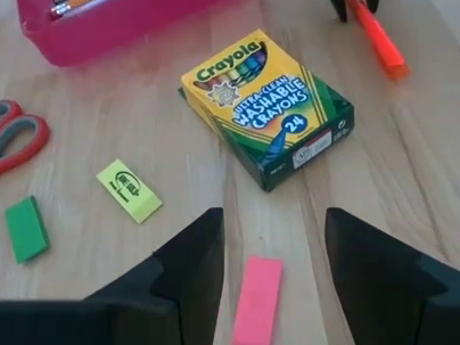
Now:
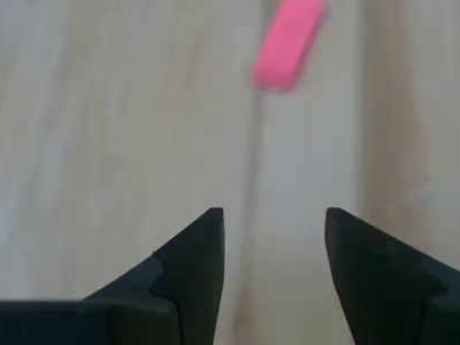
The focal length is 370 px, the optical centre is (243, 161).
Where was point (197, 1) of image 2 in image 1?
hidden
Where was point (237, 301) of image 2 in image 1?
out of view
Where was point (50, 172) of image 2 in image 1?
out of view
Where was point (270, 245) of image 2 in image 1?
out of view
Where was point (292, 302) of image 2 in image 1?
out of view
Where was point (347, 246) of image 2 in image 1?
on the gripper
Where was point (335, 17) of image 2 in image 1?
[295, 277]
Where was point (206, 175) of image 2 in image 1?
out of view
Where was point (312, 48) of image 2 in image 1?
[280, 312]
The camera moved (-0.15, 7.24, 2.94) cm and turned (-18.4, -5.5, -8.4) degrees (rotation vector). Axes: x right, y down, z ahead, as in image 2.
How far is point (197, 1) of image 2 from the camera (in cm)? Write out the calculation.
Match in image 1: hidden, so can't triangulate
Depth: about 19.5 cm
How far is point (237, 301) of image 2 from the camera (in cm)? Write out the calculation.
Match in image 1: out of view, so can't triangulate
Depth: about 15.0 cm
